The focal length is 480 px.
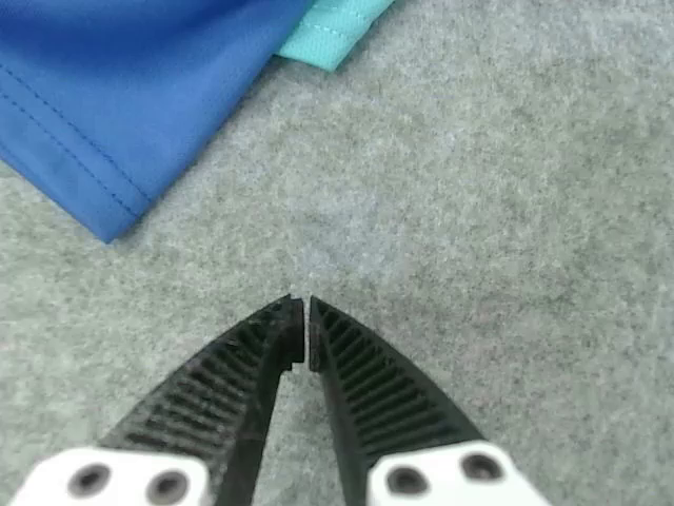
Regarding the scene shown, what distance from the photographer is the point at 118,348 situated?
13.5 centimetres

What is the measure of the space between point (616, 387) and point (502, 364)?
35 mm

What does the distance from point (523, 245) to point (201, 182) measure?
97mm

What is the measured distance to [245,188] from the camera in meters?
0.14

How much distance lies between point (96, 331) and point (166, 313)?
2.0 cm

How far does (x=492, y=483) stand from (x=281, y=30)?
4.77 inches

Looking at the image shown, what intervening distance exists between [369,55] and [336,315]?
79 mm

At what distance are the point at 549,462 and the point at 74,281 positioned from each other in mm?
145

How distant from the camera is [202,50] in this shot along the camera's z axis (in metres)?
0.13

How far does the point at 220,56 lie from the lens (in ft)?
0.44

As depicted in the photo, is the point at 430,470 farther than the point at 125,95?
No

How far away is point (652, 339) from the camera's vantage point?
0.470 ft

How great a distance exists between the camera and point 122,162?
5.29 inches

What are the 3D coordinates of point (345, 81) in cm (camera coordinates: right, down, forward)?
(0.4, -5.0, 14.4)

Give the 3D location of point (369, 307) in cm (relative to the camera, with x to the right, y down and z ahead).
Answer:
(1.1, 1.8, 14.0)

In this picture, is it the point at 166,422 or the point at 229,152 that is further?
the point at 229,152

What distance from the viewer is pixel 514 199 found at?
5.68 inches

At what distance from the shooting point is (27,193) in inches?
5.38

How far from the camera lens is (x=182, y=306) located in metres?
0.14

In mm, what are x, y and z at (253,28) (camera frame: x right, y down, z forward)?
(-22, -61, 134)

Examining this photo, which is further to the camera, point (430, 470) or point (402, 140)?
point (402, 140)
